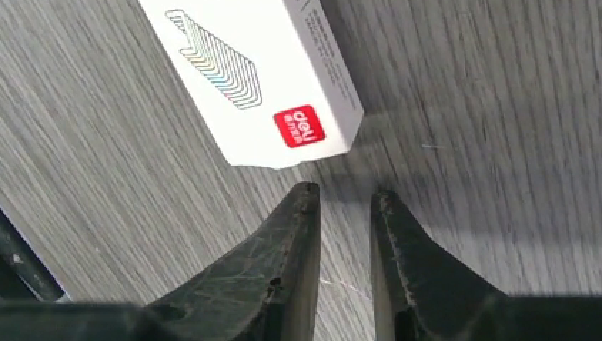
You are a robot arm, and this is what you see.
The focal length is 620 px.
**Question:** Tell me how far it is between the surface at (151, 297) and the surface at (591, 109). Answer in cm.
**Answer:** ~15.6 cm

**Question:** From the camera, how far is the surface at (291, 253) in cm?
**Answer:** ~10.1 cm

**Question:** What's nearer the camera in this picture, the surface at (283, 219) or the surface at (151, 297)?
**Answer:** the surface at (283, 219)

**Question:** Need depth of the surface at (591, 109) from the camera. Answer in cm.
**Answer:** ~11.4 cm

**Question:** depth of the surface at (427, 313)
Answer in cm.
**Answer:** ~7.4 cm

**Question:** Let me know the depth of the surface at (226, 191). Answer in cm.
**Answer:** ~16.8 cm

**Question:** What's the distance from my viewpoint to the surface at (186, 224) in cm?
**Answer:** ~18.3 cm

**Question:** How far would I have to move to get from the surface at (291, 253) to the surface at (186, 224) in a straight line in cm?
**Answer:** ~8.8 cm

